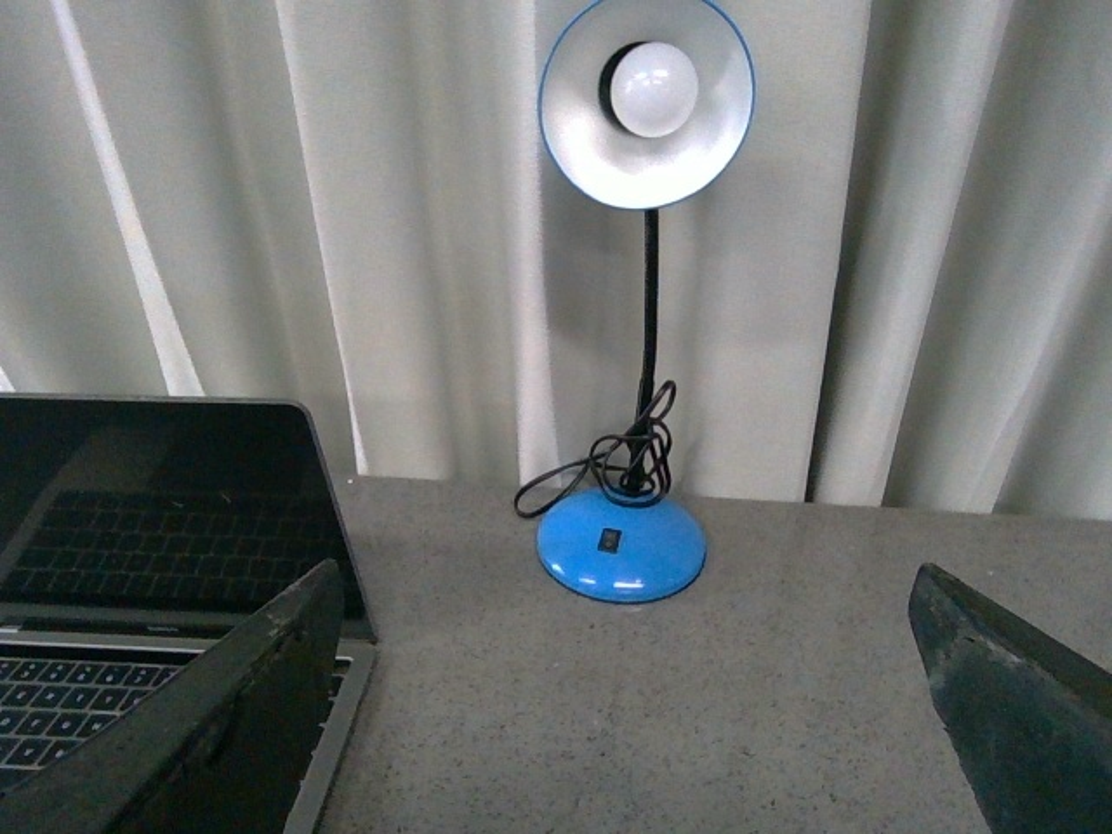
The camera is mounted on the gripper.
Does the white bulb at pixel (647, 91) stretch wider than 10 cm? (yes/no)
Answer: No
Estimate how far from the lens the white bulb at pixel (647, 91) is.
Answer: The depth of the white bulb at pixel (647, 91) is 372 mm.
